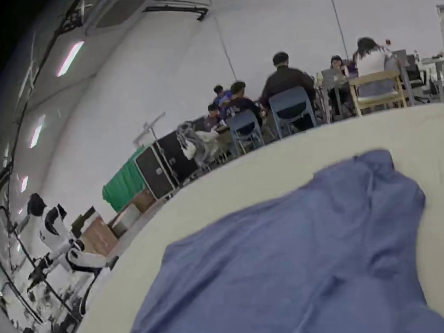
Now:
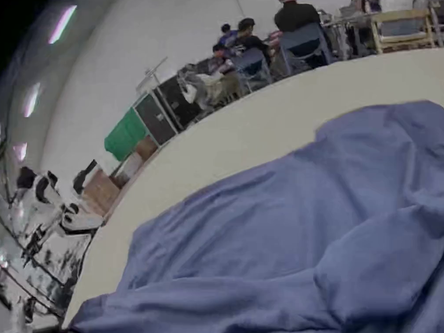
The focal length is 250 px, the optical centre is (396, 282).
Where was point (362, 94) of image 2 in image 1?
[342, 149]
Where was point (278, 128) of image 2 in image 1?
[282, 175]
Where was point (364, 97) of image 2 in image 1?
[344, 151]
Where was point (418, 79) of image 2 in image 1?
[382, 135]
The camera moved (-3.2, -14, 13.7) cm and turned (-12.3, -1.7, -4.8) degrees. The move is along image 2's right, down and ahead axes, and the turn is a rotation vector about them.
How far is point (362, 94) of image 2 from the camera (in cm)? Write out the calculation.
Same point in image 1: (342, 149)
Lens distortion: too large to triangulate
Estimated depth ≈ 44.2 cm
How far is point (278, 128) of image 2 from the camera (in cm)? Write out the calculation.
Same point in image 1: (282, 175)
Lens distortion: too large to triangulate
Estimated depth ≈ 42.6 cm
